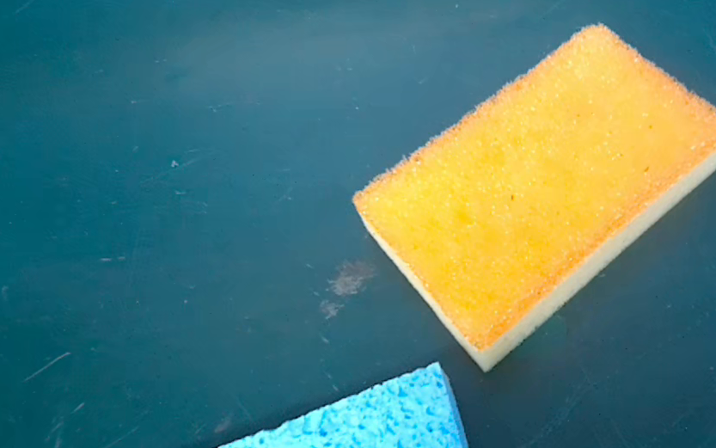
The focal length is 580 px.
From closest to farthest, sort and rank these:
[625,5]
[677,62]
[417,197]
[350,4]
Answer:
[417,197]
[677,62]
[625,5]
[350,4]

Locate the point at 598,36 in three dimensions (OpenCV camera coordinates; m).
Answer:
(0.091, -0.068, 0.210)

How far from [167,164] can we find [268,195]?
4.5 cm

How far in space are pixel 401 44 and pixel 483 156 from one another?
0.292 feet

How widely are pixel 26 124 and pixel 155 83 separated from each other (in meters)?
0.051

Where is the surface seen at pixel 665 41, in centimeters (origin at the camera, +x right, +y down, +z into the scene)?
(13.2, -7.6, 22.9)

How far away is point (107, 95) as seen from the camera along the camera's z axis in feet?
0.956

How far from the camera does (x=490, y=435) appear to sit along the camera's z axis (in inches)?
6.64

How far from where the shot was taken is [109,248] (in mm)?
246

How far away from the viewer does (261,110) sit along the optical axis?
265 millimetres

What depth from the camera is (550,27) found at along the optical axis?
25.0 centimetres

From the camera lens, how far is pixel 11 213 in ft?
0.875

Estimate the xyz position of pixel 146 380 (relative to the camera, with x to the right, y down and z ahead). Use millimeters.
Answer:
(-63, 47, 213)

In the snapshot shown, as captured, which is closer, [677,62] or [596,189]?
[596,189]

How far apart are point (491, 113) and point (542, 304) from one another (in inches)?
2.81

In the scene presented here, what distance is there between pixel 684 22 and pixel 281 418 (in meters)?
0.220

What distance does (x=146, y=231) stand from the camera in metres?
0.245

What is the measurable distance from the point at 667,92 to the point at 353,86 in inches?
5.10

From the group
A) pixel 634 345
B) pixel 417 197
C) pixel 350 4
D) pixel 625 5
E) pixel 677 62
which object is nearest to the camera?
pixel 634 345

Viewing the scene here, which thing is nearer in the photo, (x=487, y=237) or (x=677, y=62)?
(x=487, y=237)

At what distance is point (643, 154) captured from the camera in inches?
7.04

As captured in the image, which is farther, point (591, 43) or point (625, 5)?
point (625, 5)

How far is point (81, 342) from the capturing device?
0.744 ft
